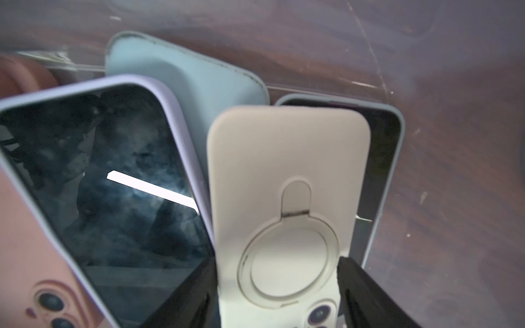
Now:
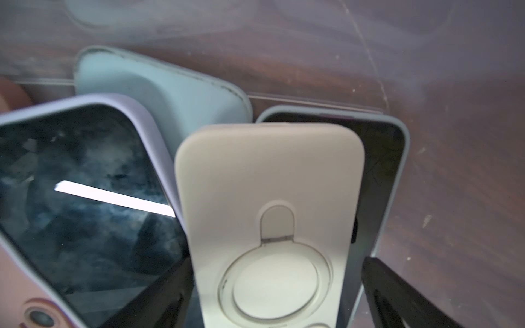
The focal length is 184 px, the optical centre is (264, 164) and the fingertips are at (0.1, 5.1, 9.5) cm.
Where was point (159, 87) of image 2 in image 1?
[185, 73]
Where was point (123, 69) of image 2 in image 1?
[153, 55]
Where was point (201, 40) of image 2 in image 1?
[226, 32]
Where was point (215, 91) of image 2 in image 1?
[237, 78]
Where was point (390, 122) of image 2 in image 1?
[388, 110]
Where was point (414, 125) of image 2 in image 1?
[408, 112]
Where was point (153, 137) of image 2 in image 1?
[178, 118]
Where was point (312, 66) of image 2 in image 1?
[322, 59]
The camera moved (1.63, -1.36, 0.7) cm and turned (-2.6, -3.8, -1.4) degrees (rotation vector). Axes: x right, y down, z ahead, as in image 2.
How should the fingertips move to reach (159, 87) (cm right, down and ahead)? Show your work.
Same point in image 1: (185, 73)
Lens distortion: small
With the camera's turn undone = (185, 73) rotated by (2.6, 3.8, 1.4) degrees = (200, 63)
Shift in x = 200 - 159 = 41 px
Pixels from centre = 200 - 264 = -64 px
Depth = (focal length * move right - pixels from centre * move ahead) / shift = (184 * 1.63 - (-64) * 0.7) / 41 = (299.92 - (-44.8)) / 41 = 344.72 / 41 = 8.4 cm
Right of the camera ≈ -4.8 cm
Down from the camera ≈ -3.3 cm
From the fingertips = (right, down, depth) - fingertips = (-4.8, -3.3, 8.4) - (0.1, 5.1, 9.5) = (-4.9, -8.4, -1.1) cm
Between the fingers? no
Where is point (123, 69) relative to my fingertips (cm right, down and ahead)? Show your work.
Same point in image 1: (153, 55)
Lens distortion: small
With the camera's turn undone = (153, 55) rotated by (2.6, 3.8, 1.4) degrees = (169, 45)
Shift in x = 169 - 123 = 46 px
Pixels from centre = 169 - 264 = -95 px
Depth = (focal length * move right - pixels from centre * move ahead) / shift = (184 * 1.63 - (-95) * 0.7) / 46 = (299.92 - (-66.5)) / 46 = 366.42 / 46 = 8.0 cm
Right of the camera ≈ -6.1 cm
Down from the camera ≈ -3.8 cm
From the fingertips = (right, down, depth) - fingertips = (-6.1, -3.8, 8.0) - (0.1, 5.1, 9.5) = (-6.2, -8.9, -1.5) cm
Between the fingers? no
